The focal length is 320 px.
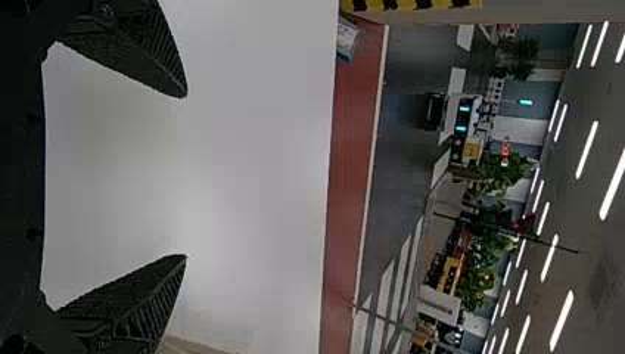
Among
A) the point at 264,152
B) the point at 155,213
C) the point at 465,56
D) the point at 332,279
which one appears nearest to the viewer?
the point at 155,213

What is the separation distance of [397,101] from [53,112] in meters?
3.414

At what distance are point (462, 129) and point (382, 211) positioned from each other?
5.701 feet

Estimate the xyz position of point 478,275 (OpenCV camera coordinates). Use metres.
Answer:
(4.309, 2.587, 8.250)

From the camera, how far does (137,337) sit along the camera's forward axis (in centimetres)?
13.4

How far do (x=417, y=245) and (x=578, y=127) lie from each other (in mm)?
5276

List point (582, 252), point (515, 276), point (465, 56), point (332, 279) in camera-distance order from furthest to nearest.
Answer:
1. point (515, 276)
2. point (465, 56)
3. point (582, 252)
4. point (332, 279)

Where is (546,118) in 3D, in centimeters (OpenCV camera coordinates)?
(850.6, -207.6, 1151.8)

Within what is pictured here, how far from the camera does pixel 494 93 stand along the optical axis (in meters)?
12.224

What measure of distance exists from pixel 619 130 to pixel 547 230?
3112 mm

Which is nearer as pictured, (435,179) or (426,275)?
(435,179)

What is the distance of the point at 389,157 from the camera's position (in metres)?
3.485

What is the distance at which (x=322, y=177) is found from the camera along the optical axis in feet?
1.593

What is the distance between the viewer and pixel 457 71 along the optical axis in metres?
6.169

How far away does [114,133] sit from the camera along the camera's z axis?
0.212 metres

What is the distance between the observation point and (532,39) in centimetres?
1133.0

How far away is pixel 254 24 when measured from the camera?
11.76 inches

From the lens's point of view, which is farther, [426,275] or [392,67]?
[426,275]

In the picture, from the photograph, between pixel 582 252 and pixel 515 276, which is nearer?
pixel 582 252

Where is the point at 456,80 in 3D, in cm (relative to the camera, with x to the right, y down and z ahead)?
(283.2, -188.1, 626.8)

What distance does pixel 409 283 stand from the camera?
6056 millimetres

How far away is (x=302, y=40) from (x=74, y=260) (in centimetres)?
30.4

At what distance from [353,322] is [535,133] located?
1156.5 cm
